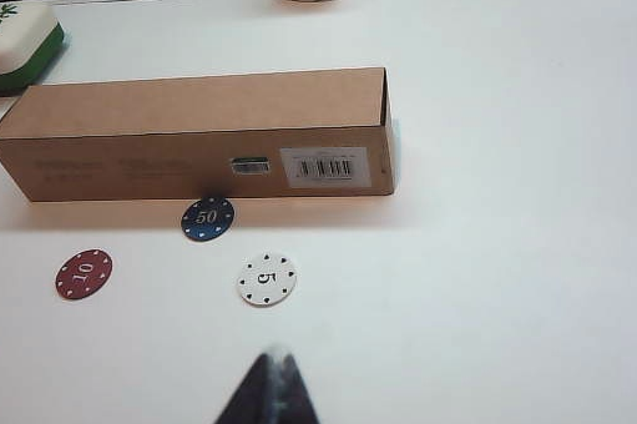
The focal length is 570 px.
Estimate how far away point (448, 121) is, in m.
0.45
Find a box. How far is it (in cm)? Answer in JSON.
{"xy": [276, 134], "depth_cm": 37.7}
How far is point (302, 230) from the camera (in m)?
0.39
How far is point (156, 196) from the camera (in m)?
0.43
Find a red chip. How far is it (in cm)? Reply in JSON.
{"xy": [85, 273], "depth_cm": 39.3}
